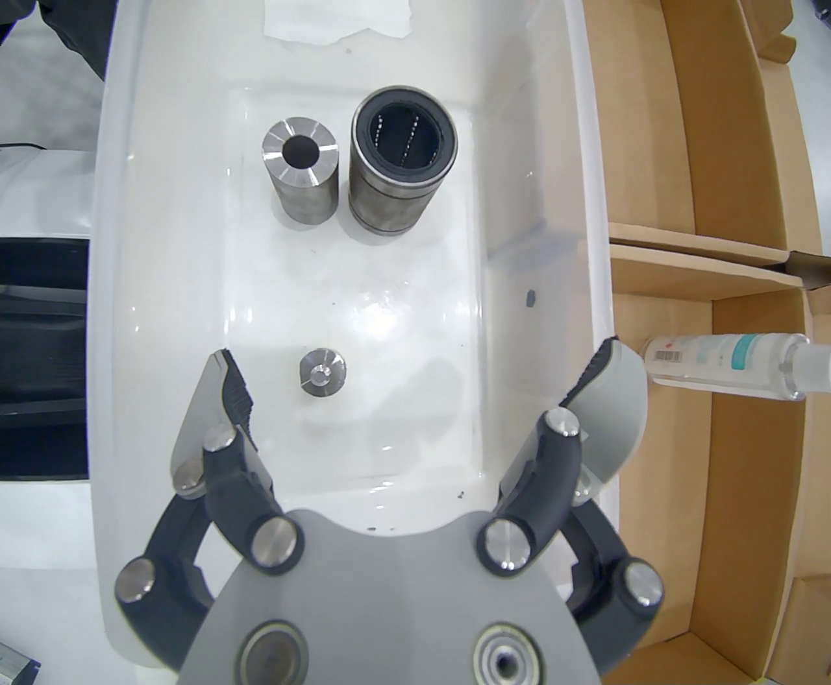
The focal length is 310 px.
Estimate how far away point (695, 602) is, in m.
0.249
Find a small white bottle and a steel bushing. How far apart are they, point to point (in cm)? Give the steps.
Small white bottle: pixel (726, 361), depth ≈ 18.2 cm
Steel bushing: pixel (300, 167), depth ≈ 16.6 cm
Difference across the image ≈ 28.3 cm
Depth difference = 18.2 - 16.6 = 1.6 cm
Straight-line distance = √(difference across the image² + depth difference²) = √(28.3² + 1.6²) = 28.3 cm
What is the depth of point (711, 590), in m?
0.238
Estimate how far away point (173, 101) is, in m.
0.148
